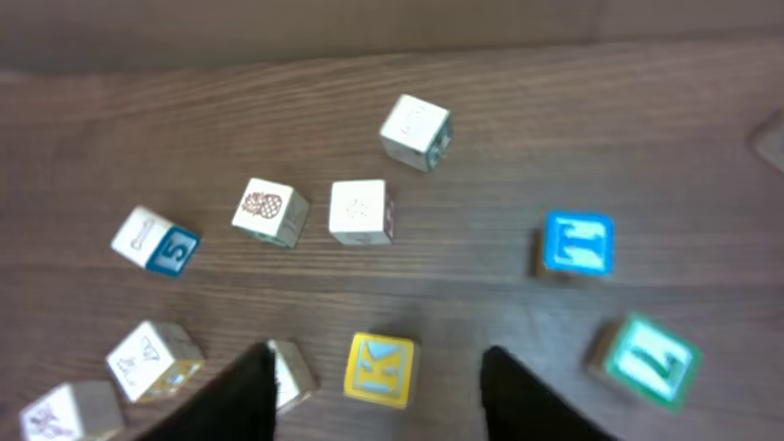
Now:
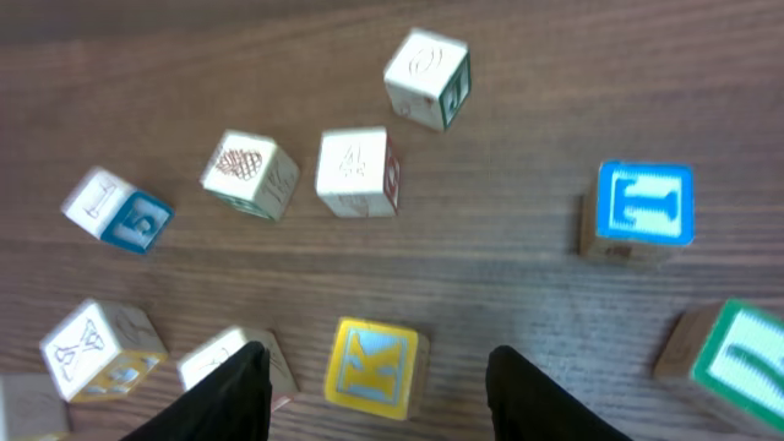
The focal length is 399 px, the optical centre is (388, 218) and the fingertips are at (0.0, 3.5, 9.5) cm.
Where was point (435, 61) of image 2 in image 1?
[422, 125]
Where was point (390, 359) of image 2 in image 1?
[392, 362]
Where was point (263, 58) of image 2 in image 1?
[270, 100]
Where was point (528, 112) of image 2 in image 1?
[495, 157]
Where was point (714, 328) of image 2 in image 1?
[622, 336]
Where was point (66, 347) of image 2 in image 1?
[127, 358]
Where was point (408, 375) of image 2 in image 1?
[407, 374]
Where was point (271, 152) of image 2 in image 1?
[289, 195]
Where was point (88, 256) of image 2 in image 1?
[125, 278]
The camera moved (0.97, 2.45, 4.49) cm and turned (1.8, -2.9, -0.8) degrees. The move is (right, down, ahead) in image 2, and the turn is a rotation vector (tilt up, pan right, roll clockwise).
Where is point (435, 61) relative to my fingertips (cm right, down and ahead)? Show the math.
Same point in image 1: (422, 125)
Lens distortion: small
Without the rotation = (422, 125) rotated by (-1.8, 2.9, 0.8) degrees = (443, 138)
Parallax in y = 138 - 61 = 77 px
Pixels from centre = 138 - 218 = -80 px
Depth = (focal length * move down - pixels from centre * move ahead) / parallax = (399 * 2.45 - (-80) * 4.49) / 77 = (977.55 - (-359.2)) / 77 = 1336.75 / 77 = 17.4 cm
Right of the camera = (x - centre x) * depth / focal length = (435 - 388) * 17.4 / 399 = 2.0 cm
Down from the camera = (y - centre y) * depth / focal length = (61 - 218) * 17.4 / 399 = -6.8 cm
Offset = (right, down, depth) - fingertips = (2.0, -6.8, 17.4) - (0.0, 3.5, 9.5) = (2.0, -10.3, 7.9) cm
Is that point where the fingertips would close? no
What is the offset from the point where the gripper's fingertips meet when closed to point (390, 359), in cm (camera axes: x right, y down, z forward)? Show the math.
Same point in image 1: (392, 362)
Lens distortion: small
Without the rotation = (392, 362) rotated by (-1.8, 2.9, 0.8) degrees = (410, 377)
Parallax in x = 410 - 390 = 20 px
Pixels from centre = 410 - 388 = 22 px
Depth = (focal length * move right - pixels from centre * move ahead) / parallax = (399 * 0.97 - 22 * 4.49) / 20 = (387.03 - 98.78) / 20 = 288.25 / 20 = 14.4 cm
Right of the camera = (x - centre x) * depth / focal length = (390 - 388) * 14.4 / 399 = 0.1 cm
Down from the camera = (y - centre y) * depth / focal length = (359 - 218) * 14.4 / 399 = 5.1 cm
Offset = (right, down, depth) - fingertips = (0.1, 5.1, 14.4) - (0.0, 3.5, 9.5) = (0.1, 1.6, 4.9) cm
Is that point where the fingertips would close? no
